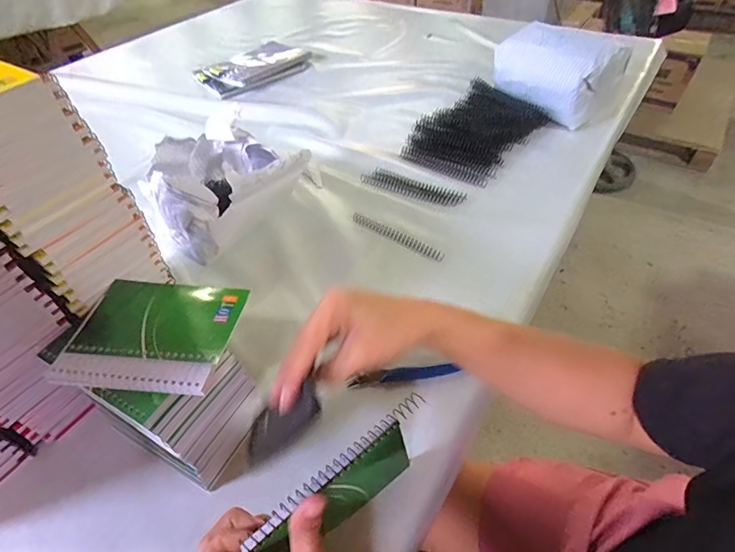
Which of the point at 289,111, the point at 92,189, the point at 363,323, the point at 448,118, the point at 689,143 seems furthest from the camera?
the point at 689,143

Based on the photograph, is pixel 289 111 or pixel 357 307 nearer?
pixel 357 307

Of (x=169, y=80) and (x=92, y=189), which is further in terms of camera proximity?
(x=169, y=80)

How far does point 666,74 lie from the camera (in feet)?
6.205

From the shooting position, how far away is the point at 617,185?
1782mm

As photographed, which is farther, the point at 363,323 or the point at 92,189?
the point at 92,189

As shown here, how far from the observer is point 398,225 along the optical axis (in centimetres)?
57.3

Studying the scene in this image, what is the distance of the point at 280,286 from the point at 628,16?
1.740 m

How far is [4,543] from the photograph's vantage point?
0.340 m

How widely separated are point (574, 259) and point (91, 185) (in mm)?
1544

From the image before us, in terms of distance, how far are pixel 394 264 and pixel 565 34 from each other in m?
0.518

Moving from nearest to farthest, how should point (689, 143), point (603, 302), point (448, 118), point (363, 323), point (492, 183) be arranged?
1. point (363, 323)
2. point (492, 183)
3. point (448, 118)
4. point (603, 302)
5. point (689, 143)

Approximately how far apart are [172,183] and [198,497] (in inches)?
13.02

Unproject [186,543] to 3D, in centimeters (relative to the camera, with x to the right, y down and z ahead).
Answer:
(-14.7, 21.7, 33.4)

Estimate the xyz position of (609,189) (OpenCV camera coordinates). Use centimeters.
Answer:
(104.8, -37.2, 177.5)

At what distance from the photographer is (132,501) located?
358 mm

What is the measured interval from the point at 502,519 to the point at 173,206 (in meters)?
0.520

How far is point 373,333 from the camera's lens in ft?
0.986

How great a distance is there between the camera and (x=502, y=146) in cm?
66.1

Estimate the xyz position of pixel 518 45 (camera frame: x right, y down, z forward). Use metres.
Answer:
(0.263, -0.402, 0.716)

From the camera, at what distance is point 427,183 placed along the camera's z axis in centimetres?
62.0

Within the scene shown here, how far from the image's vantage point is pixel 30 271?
1.074 feet

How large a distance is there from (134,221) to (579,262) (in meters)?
1.503
